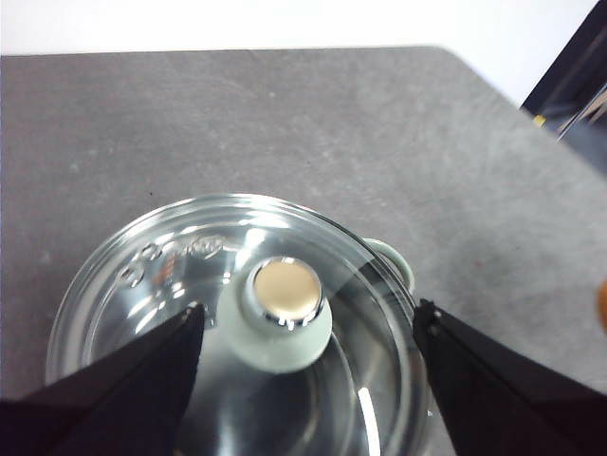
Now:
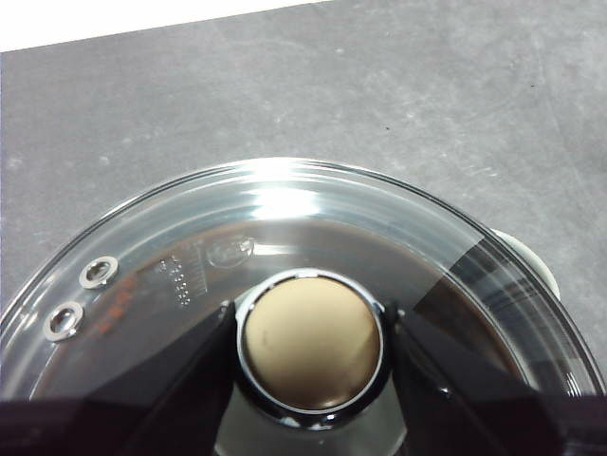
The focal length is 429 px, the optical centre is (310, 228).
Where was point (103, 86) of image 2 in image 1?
[68, 102]
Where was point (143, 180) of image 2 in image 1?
[110, 187]
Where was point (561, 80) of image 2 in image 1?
[435, 138]
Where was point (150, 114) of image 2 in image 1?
[112, 131]
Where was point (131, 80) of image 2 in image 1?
[93, 98]
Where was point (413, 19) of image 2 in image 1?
[329, 75]
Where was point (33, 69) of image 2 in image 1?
out of view
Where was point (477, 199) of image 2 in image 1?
[371, 222]
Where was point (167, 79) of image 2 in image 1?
[125, 101]
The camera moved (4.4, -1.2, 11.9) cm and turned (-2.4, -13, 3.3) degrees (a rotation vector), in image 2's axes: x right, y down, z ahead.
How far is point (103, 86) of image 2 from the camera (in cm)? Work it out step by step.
In image 1: (68, 102)
Lens distortion: small
Without the rotation = (68, 102) rotated by (2.4, 13, -3.3) degrees = (175, 105)
Disparity in x = 175 - 103 = 72 px
Pixels from centre = 175 - 310 = -135 px
Depth = (focal length * move right - pixels from centre * move ahead) / disparity = (429 * 4.4 - (-135) * 11.9) / 72 = (1887.6 - (-1606.5)) / 72 = 3494.1 / 72 = 48.5 cm
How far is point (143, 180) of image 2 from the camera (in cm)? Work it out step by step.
In image 1: (110, 187)
Lens distortion: small
Without the rotation = (110, 187) rotated by (2.4, 13, -3.3) degrees = (216, 181)
Disparity in x = 216 - 143 = 73 px
Pixels from centre = 216 - 310 = -94 px
Depth = (focal length * move right - pixels from centre * move ahead) / disparity = (429 * 4.4 - (-94) * 11.9) / 73 = (1887.6 - (-1118.6)) / 73 = 3006.2 / 73 = 41.2 cm
